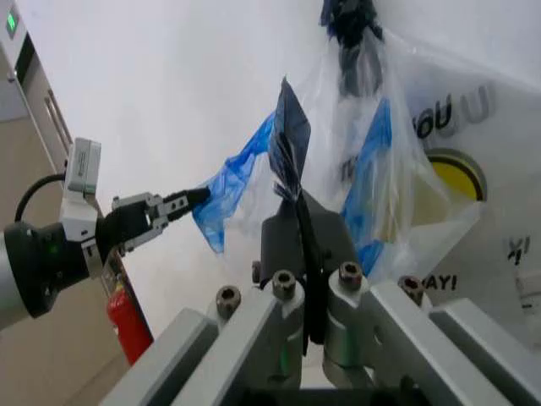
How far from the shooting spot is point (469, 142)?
32.7 centimetres

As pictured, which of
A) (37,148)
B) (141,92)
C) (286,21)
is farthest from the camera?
(37,148)

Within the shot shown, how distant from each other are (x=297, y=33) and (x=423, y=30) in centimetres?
16.7

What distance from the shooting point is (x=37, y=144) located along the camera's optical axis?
170.3 centimetres

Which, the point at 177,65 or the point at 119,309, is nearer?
the point at 177,65

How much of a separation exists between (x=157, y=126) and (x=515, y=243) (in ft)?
2.059

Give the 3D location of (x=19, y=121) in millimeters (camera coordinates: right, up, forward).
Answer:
(-1484, 376, 1637)

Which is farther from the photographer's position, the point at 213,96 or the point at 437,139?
the point at 213,96

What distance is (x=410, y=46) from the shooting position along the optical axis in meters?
0.337

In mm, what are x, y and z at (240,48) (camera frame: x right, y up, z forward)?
(-44, 195, 457)

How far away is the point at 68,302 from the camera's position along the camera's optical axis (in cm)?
176.2

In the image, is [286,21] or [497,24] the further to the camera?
[286,21]

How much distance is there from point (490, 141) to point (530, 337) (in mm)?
201

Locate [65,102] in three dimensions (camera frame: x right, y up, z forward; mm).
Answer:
(-547, 208, 742)

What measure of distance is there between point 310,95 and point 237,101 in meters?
0.138

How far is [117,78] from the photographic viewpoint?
620 mm

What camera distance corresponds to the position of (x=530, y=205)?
31.7cm

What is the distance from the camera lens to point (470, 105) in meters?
0.320

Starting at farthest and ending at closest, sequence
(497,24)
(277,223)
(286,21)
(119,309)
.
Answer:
(119,309) → (286,21) → (497,24) → (277,223)

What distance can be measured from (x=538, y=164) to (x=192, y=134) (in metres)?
0.527

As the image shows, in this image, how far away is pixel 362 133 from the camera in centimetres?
37.2

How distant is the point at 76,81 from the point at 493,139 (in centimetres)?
85.7

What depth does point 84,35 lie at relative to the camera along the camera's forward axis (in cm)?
63.4
